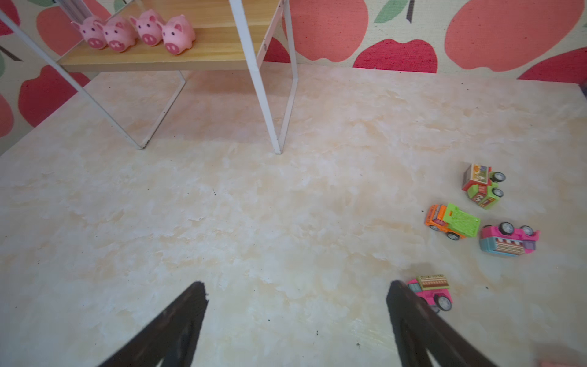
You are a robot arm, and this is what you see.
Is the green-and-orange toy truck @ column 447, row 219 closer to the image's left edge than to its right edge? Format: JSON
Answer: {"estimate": "no"}
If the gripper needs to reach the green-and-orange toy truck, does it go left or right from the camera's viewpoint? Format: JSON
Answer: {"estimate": "right"}
